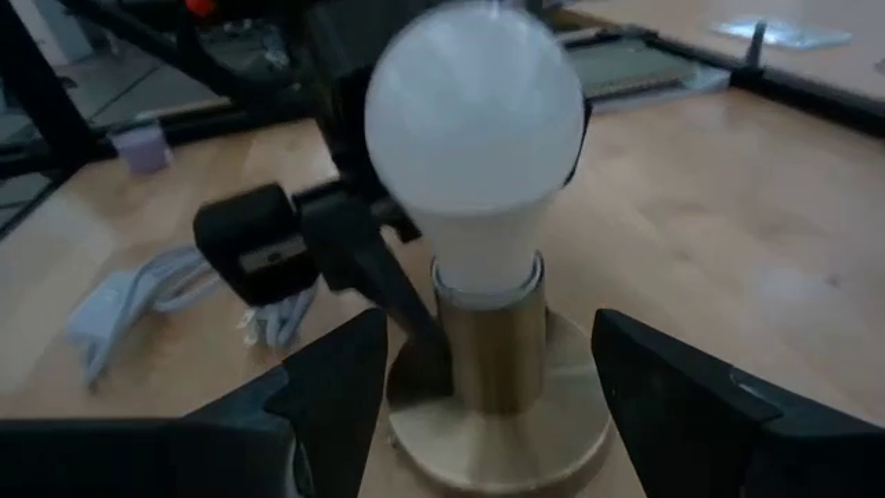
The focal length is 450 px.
### My fingers need to get to the frosted white lightbulb at (x=474, y=98). Left or right, up or down, forward or back, by how much each? (in inches) Digits only. Positive means right and up and forward.
-0.2, +2.1, +0.6

